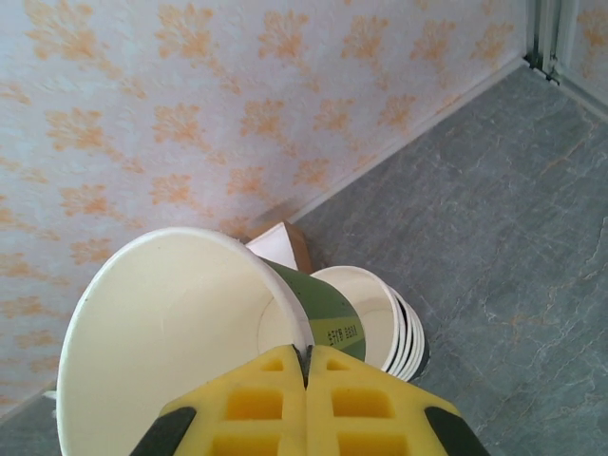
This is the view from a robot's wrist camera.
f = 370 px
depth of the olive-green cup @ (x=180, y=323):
5.9 inches.
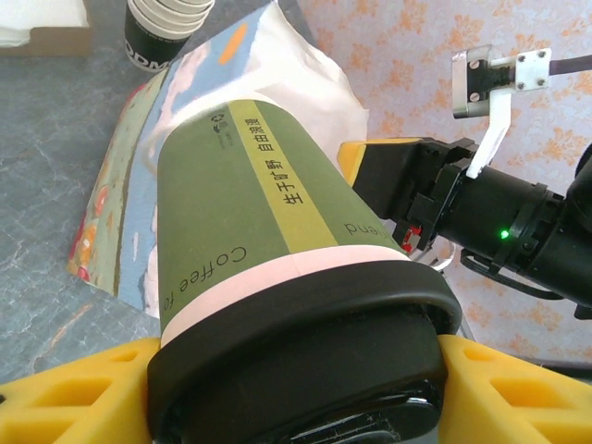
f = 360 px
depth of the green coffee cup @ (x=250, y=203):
3.7 inches.
